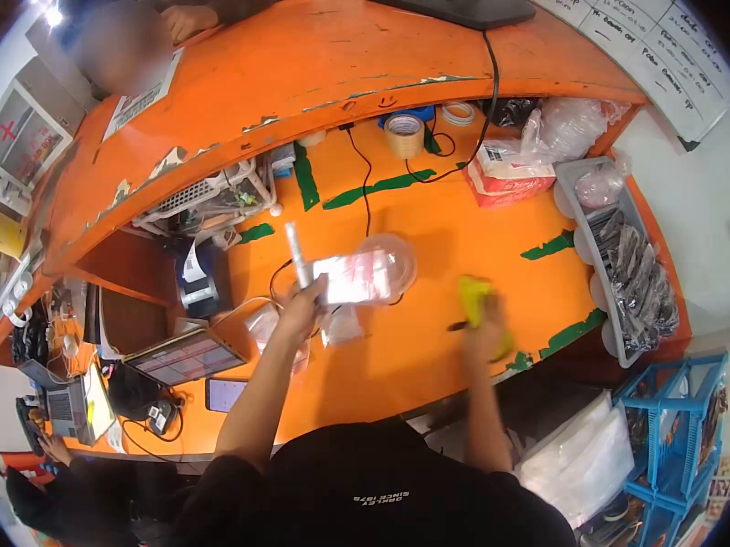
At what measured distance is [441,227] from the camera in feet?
2.02

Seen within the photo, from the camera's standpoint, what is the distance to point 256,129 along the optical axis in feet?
0.77

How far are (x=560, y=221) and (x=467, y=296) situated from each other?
351 mm

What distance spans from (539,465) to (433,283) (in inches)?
18.42

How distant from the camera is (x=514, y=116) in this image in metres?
0.64

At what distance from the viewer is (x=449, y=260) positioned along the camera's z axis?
1.928 ft

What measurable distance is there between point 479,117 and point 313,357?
2.654 feet

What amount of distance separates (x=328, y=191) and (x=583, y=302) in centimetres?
69.4

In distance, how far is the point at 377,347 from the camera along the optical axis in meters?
0.54

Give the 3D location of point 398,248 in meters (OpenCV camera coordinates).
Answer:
(0.067, -0.049, 0.554)

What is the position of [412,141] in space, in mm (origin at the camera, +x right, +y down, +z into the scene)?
(122, -339, 657)

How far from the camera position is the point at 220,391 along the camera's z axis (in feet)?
1.74

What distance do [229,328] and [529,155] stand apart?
74.8 centimetres

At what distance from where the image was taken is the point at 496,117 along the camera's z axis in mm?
678

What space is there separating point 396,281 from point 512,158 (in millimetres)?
376

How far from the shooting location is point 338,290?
440 mm

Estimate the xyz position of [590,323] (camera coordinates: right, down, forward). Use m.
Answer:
(0.556, 0.115, 0.517)

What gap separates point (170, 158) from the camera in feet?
0.75
